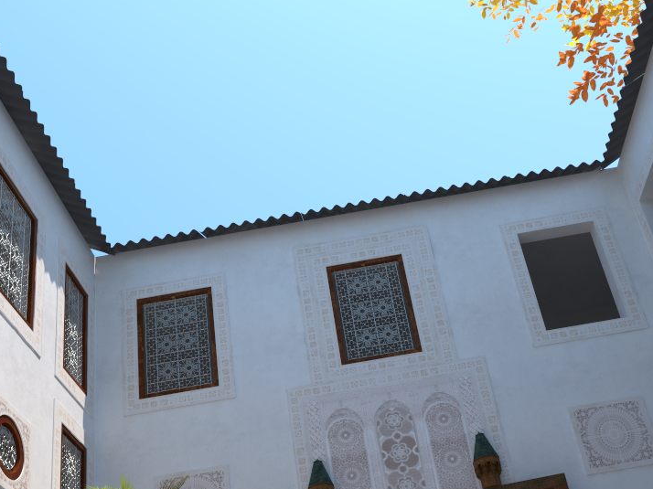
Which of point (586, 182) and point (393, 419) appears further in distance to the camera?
point (586, 182)

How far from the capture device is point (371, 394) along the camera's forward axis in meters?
6.08

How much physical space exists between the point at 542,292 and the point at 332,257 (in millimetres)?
2838

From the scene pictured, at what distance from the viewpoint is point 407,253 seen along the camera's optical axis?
6872 millimetres

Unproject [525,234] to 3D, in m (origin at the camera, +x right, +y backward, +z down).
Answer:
(1.68, -6.90, -0.08)

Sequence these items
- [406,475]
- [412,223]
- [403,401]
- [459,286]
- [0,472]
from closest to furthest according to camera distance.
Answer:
[0,472] → [406,475] → [403,401] → [459,286] → [412,223]

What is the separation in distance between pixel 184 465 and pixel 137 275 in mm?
1887

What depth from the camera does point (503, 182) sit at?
7.25 metres

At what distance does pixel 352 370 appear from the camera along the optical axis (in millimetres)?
6233

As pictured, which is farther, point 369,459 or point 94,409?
point 94,409

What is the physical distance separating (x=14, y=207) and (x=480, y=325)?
11.6 ft

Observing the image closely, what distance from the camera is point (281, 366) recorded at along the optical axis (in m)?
6.34

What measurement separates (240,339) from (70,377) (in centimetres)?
136

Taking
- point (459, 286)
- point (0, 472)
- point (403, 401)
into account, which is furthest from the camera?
point (459, 286)

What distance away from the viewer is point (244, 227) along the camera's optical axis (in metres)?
7.24

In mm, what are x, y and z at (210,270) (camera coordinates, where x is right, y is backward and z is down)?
(-993, -7009, 222)

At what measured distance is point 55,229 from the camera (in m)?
6.36

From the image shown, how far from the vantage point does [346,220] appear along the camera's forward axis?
7171 millimetres

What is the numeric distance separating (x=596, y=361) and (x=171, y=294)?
3.52 m

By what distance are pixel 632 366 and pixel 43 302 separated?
4364 mm

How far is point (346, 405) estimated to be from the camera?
6049mm

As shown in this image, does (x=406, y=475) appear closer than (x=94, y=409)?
Yes

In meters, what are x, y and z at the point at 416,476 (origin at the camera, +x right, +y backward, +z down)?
(0.66, -5.62, 1.67)
